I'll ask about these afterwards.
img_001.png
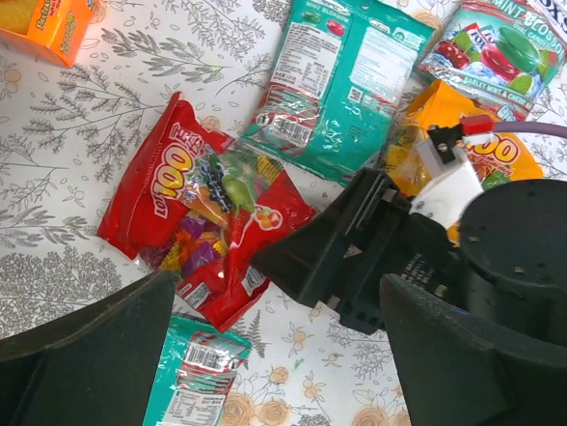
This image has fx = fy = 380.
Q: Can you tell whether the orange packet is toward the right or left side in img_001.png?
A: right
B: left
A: A: right
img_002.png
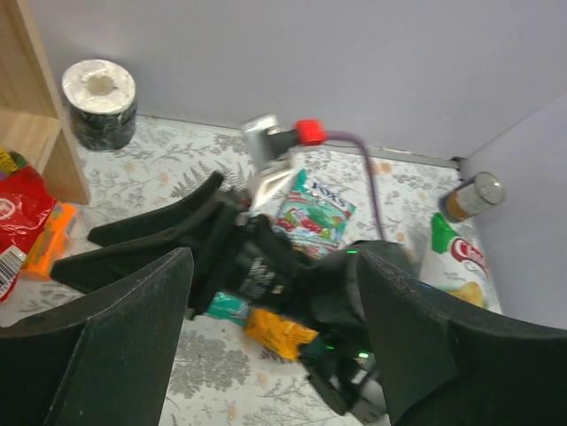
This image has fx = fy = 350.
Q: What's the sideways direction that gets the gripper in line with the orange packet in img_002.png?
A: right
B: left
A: B: left
